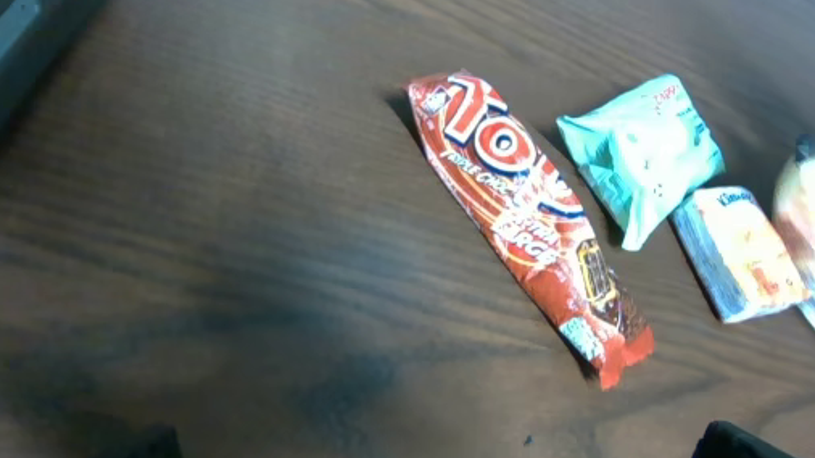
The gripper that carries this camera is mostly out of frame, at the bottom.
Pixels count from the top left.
gripper centering move for the teal packet near (x=646, y=150) ... 12 centimeters to the right; 1 centimeter up
fingertip-to-small orange packet near (x=738, y=255) lateral offset ... 17 centimeters to the right
lateral correction for the red bar ... right
